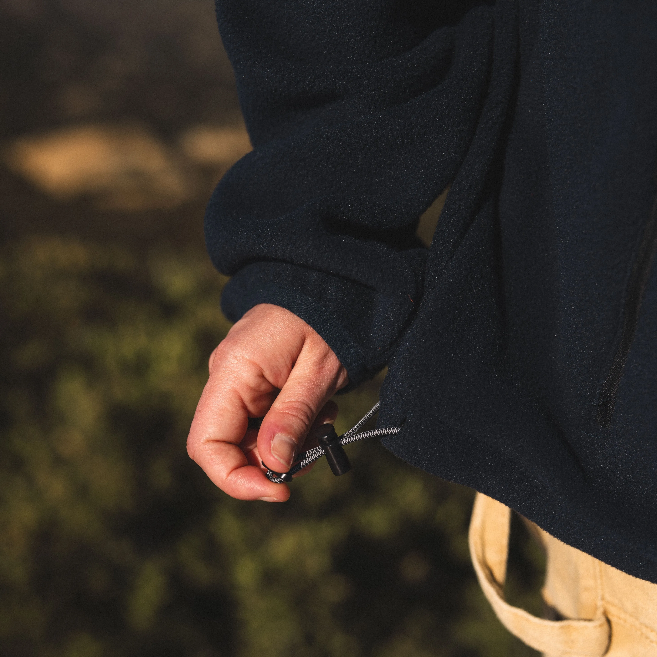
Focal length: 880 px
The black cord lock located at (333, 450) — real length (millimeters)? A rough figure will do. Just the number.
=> 26
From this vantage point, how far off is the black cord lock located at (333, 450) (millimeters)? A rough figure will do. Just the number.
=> 431
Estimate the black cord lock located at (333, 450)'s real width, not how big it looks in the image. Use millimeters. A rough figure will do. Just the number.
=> 10
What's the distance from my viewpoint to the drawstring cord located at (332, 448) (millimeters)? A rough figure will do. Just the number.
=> 431
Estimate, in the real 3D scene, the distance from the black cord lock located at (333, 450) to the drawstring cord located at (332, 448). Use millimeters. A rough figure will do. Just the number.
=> 1
